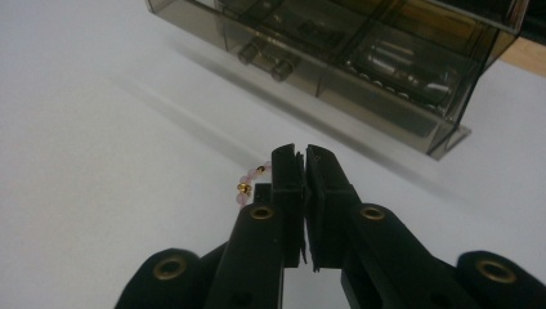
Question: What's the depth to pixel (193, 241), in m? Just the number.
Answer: 0.193

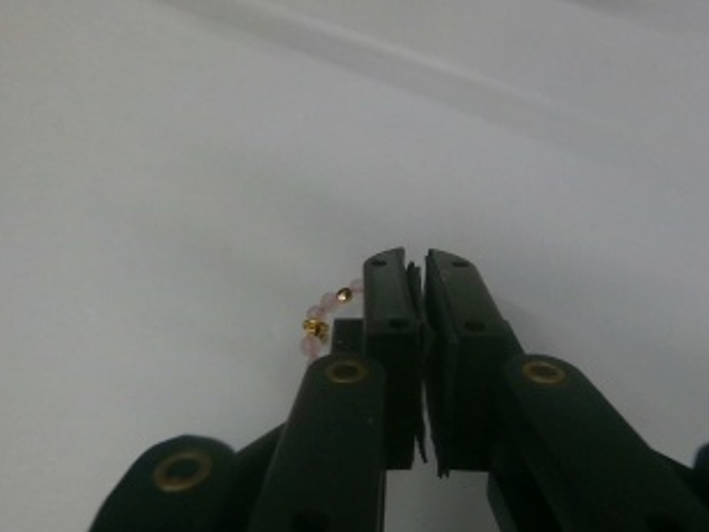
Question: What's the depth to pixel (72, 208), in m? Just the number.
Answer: 0.148

